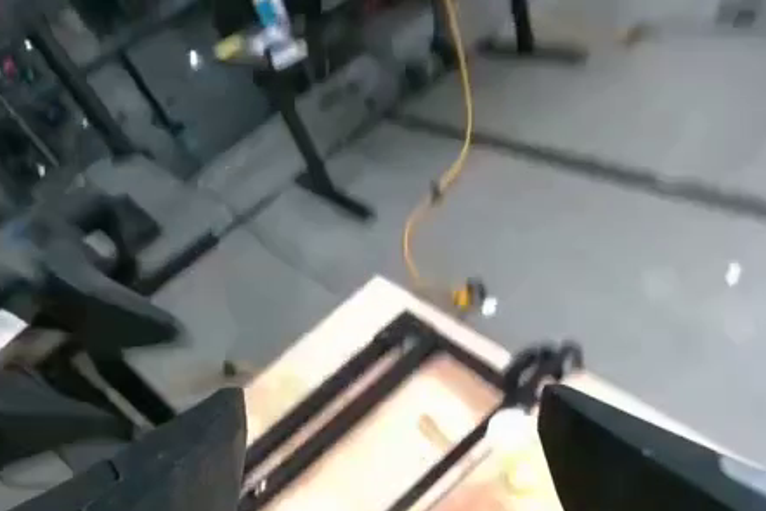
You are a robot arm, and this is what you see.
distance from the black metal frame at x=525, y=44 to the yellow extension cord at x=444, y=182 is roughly 110 cm
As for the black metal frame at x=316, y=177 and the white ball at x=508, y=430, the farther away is the black metal frame.
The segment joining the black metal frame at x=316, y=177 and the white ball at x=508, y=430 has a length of 252 cm.
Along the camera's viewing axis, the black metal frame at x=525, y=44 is 298 cm out.
